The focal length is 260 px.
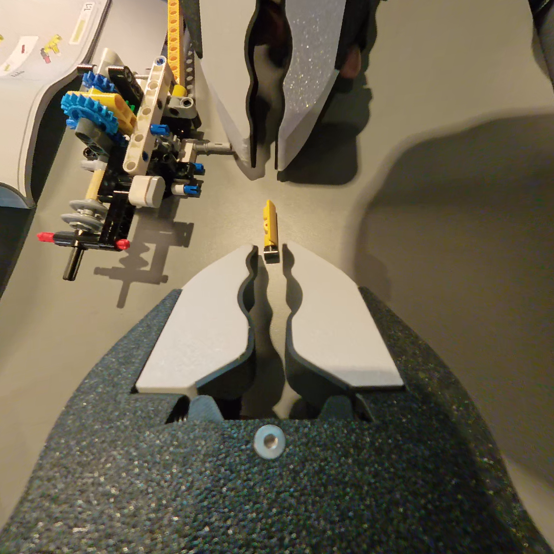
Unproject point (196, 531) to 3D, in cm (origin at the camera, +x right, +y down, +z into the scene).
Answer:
(-1.2, 3.9, 4.1)

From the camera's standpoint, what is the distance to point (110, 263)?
0.157 meters

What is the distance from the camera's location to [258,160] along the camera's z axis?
16.5cm

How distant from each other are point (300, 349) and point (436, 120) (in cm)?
17.7

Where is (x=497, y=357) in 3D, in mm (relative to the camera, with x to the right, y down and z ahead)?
(109, 39, 133)

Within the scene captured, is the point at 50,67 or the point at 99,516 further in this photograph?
the point at 50,67

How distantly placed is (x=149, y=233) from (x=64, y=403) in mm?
103

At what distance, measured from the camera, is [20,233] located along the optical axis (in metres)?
0.166

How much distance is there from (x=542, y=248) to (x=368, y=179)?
0.099 metres

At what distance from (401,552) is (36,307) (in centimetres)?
20.0

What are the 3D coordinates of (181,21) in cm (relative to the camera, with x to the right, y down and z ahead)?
(-6.5, -17.3, 16.6)

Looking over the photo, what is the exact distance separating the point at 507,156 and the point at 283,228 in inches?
5.51

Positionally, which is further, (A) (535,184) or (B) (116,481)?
(A) (535,184)

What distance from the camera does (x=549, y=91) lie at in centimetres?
16.0

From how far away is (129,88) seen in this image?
123mm

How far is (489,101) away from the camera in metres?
0.162

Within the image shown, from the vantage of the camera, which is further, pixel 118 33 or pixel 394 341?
pixel 118 33

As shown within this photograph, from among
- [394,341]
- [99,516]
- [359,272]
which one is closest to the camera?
[99,516]

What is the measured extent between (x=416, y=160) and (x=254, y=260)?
120mm

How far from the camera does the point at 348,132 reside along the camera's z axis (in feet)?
0.541

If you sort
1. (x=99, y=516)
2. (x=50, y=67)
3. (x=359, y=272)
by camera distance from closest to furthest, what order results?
(x=99, y=516) → (x=359, y=272) → (x=50, y=67)

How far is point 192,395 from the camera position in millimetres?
64

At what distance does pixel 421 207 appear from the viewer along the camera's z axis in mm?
151
